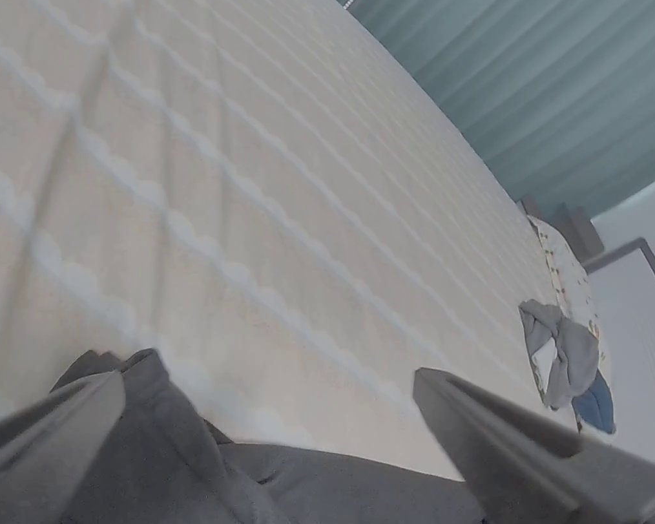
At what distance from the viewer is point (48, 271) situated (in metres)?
0.136

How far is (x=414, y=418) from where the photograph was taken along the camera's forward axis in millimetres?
306

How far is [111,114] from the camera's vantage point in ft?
0.637

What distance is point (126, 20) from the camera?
23.5 cm

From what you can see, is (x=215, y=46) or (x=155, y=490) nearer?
(x=155, y=490)

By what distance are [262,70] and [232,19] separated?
111 millimetres

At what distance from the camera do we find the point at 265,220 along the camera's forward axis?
269mm

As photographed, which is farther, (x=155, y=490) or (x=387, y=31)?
(x=387, y=31)

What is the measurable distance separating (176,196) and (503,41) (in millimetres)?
1533

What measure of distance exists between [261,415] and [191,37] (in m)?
0.375

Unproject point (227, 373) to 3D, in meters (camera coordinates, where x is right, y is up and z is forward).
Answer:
(-0.059, -0.069, 0.194)

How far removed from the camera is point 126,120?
203 millimetres

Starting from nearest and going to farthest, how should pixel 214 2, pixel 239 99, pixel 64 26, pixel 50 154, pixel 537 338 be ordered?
pixel 50 154 → pixel 64 26 → pixel 239 99 → pixel 214 2 → pixel 537 338

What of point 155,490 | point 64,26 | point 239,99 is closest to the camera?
point 155,490

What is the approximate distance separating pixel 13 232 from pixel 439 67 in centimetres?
156.0

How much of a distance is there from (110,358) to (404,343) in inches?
10.67

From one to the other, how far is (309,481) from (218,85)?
0.345 m

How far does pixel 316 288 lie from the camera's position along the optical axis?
0.922 ft

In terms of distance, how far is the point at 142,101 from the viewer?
21.9cm

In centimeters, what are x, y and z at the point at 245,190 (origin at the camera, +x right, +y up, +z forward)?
(-6.7, 5.9, 26.6)

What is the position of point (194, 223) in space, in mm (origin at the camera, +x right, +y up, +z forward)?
(-91, 25, 217)

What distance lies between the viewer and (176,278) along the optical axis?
193 mm

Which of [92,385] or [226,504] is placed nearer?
[92,385]
